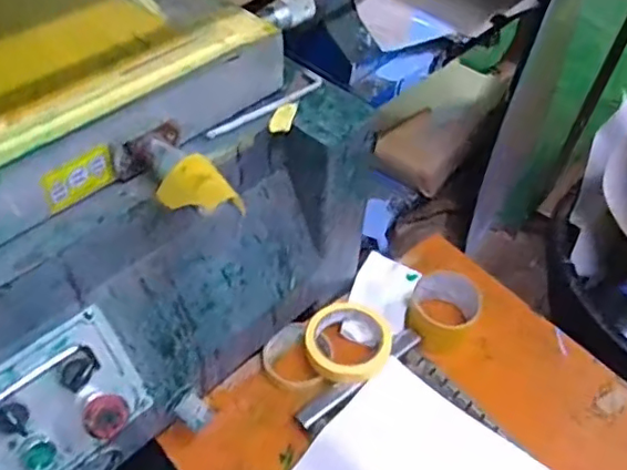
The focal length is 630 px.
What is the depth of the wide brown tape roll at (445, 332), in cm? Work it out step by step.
Edge pixels: (443, 270), (443, 352)
Real size ≈ 10.1 cm
Size in the image = 352 - 270 = 82 px
Depth = focal length × real size / size in the image = 630 × 10.1 / 82 = 77.6 cm
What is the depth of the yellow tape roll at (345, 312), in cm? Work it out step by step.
Edge pixels: (303, 342), (392, 342)
Real size ≈ 10.5 cm
Size in the image = 392 - 303 = 89 px
Depth = focal length × real size / size in the image = 630 × 10.5 / 89 = 74.3 cm
